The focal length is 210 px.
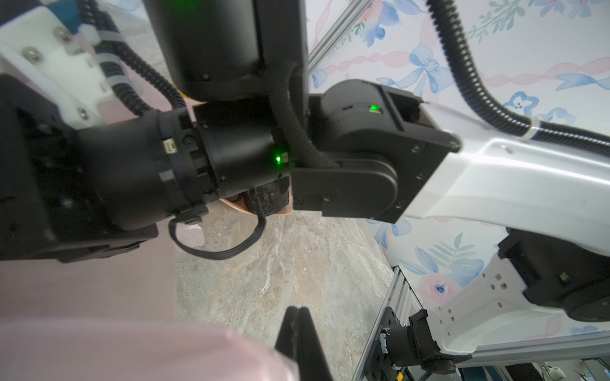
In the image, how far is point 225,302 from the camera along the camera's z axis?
0.27 metres

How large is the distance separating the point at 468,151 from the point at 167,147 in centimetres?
15.8

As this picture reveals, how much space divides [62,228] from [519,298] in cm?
37.9

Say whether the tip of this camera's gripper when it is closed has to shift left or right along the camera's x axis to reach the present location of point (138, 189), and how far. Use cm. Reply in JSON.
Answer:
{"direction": "left", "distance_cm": 8.2}

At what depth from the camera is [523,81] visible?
50.4 centimetres

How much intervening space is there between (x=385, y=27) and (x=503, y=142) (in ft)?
2.34

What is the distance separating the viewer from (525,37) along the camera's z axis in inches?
19.41

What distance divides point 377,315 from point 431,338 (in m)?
0.14

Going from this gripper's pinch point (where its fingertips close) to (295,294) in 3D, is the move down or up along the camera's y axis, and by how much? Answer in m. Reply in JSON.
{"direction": "down", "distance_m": 0.107}

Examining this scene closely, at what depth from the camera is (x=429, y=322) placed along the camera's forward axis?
1.242ft

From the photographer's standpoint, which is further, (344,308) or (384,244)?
(384,244)

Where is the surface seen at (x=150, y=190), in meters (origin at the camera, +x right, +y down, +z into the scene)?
(-0.077, -0.002, 0.110)

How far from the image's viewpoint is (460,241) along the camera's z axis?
2.043 ft

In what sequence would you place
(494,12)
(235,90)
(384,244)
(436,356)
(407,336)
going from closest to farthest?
(235,90) → (436,356) → (407,336) → (494,12) → (384,244)

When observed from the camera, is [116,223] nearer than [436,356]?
Yes

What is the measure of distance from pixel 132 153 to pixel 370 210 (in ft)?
0.41

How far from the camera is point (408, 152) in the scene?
109 mm

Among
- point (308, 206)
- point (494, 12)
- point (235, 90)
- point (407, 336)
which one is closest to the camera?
point (235, 90)

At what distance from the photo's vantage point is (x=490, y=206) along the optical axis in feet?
0.46

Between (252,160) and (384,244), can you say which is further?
(384,244)

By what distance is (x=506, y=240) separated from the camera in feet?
0.81

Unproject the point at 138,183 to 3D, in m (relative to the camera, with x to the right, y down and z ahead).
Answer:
(-0.082, -0.005, 0.107)

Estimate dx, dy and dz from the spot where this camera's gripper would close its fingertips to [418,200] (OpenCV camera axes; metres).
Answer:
(0.072, -0.047, 0.035)

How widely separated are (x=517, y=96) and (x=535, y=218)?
566 millimetres

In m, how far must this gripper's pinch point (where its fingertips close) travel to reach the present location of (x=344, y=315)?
0.38

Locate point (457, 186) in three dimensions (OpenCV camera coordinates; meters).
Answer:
(0.092, -0.004, 0.125)

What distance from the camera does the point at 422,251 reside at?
68.7 centimetres
